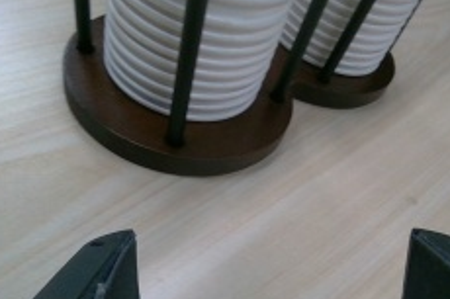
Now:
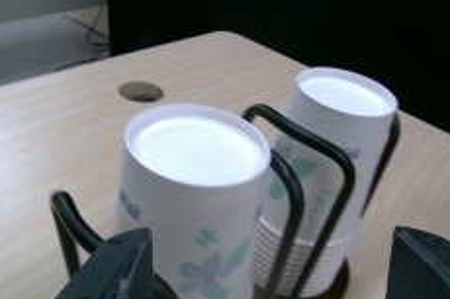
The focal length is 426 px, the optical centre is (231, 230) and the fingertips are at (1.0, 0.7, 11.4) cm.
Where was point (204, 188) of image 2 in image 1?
out of view
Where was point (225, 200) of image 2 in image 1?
out of view
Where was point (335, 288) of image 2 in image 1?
[376, 77]
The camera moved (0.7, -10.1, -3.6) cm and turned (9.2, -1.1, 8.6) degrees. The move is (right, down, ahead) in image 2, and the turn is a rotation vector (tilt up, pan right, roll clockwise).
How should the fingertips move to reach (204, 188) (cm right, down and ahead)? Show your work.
In image 1: out of view, so can't triangulate
Estimated depth ≈ 13.9 cm
Right of the camera = (x - centre x) · depth / focal length = (204 - 231) · 13.9 / 426 = -0.9 cm
Down from the camera = (y - centre y) · depth / focal length = (188 - 230) · 13.9 / 426 = -1.4 cm
From the fingertips = (right, down, depth) - fingertips = (-0.9, -1.4, 13.9) - (1.0, 0.7, 11.4) = (-1.9, -2.1, 2.5) cm
Between the fingers? no
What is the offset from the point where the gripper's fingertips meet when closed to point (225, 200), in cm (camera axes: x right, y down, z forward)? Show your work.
In image 1: out of view, so can't triangulate
Estimated depth ≈ 14.5 cm
Right of the camera = (x - centre x) · depth / focal length = (225 - 231) · 14.5 / 426 = -0.2 cm
Down from the camera = (y - centre y) · depth / focal length = (200 - 230) · 14.5 / 426 = -1.0 cm
From the fingertips = (right, down, depth) - fingertips = (-0.2, -1.0, 14.5) - (1.0, 0.7, 11.4) = (-1.2, -1.7, 3.1) cm
Between the fingers? no
